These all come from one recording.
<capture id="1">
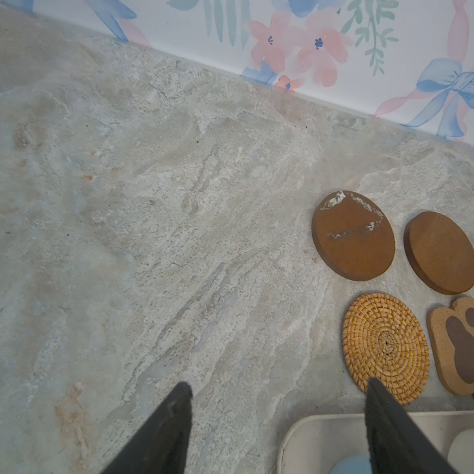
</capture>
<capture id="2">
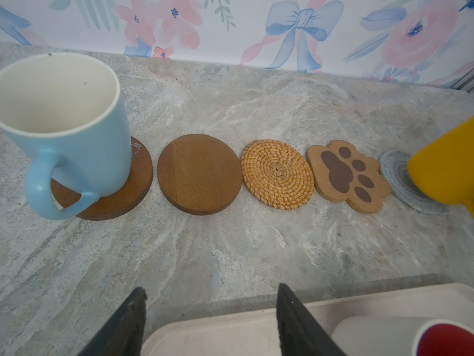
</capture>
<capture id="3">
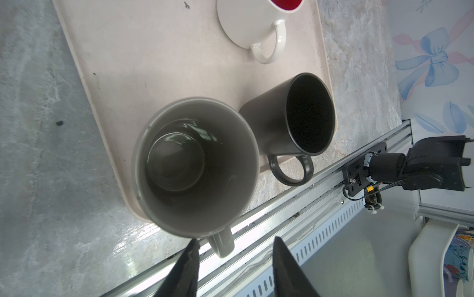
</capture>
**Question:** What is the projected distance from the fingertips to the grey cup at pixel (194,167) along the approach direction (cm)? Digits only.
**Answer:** 11.2

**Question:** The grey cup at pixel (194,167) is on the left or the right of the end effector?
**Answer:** left

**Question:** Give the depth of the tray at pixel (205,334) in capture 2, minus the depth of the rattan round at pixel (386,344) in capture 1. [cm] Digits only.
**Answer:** -11.0

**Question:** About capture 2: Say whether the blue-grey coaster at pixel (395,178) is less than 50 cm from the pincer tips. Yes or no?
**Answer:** Yes

